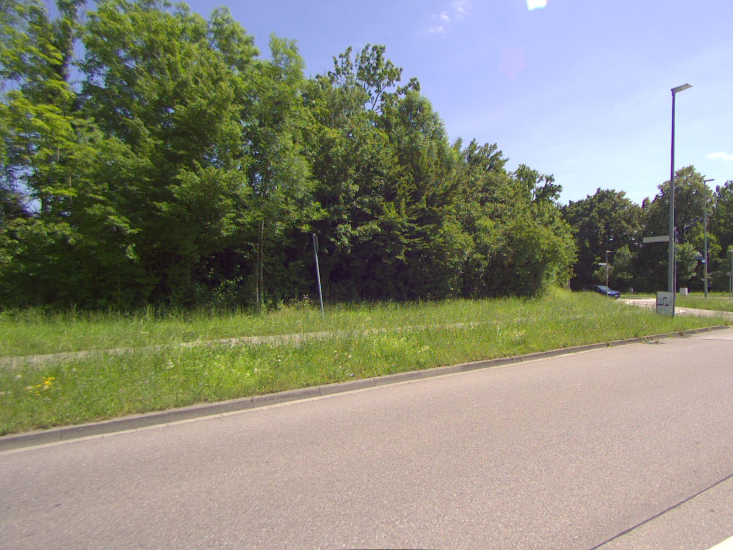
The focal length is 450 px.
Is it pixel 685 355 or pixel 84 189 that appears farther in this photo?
pixel 84 189

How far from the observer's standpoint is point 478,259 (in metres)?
23.3

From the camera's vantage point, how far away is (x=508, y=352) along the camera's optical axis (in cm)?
946

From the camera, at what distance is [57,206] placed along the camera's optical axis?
660 inches

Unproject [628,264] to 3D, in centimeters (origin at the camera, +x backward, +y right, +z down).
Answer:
(-6641, 3981, -150)

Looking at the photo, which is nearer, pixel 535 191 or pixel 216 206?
pixel 216 206

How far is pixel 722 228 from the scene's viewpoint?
6260cm

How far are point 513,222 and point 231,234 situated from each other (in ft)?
50.1

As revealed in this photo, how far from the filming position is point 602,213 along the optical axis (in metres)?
73.4

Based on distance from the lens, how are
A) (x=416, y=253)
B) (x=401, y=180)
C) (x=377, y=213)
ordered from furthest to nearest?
1. (x=416, y=253)
2. (x=401, y=180)
3. (x=377, y=213)

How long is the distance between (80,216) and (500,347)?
13319 millimetres

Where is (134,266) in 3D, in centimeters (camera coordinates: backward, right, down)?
(-1601, -794, -28)

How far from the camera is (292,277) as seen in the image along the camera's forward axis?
1997 cm

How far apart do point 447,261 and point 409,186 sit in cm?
383

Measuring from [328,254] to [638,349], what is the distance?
13.0 meters

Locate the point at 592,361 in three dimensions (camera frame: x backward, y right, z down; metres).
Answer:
(-8.76, 4.52, 1.66)

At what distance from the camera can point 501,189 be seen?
29482 mm

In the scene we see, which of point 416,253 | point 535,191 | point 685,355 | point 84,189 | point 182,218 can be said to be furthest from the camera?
point 535,191

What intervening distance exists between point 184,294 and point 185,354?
36.4 feet

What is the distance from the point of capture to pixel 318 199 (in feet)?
65.2

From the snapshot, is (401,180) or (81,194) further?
(401,180)

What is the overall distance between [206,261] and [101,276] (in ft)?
13.7

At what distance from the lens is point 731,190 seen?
212 ft
